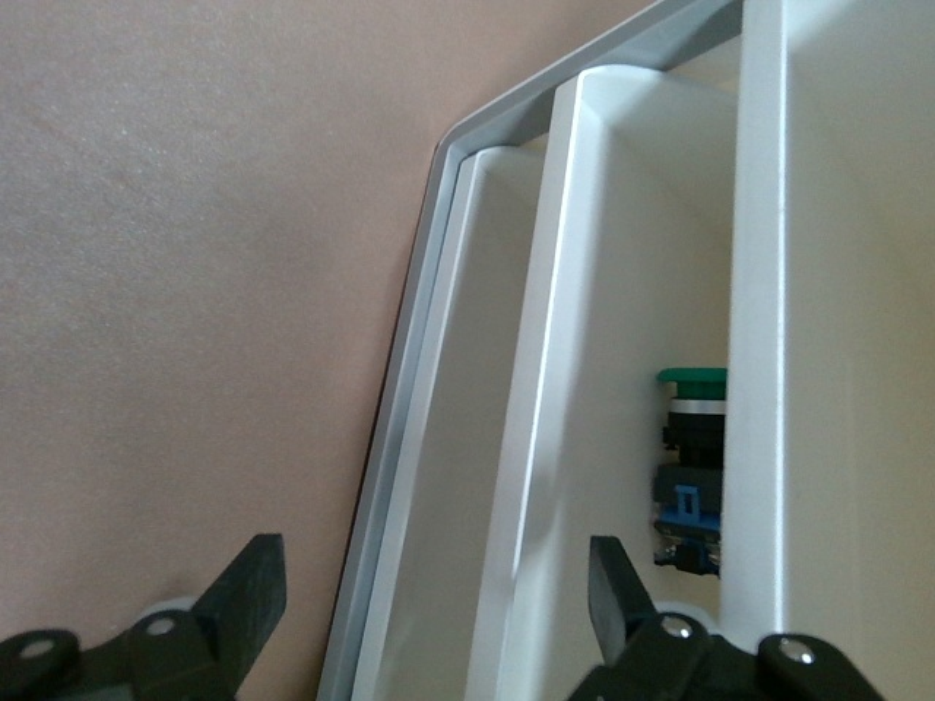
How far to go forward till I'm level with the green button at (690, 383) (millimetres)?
61 millimetres forward.

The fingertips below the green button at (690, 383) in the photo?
Yes.

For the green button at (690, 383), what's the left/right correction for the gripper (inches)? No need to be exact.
Looks like 4 inches to the right.

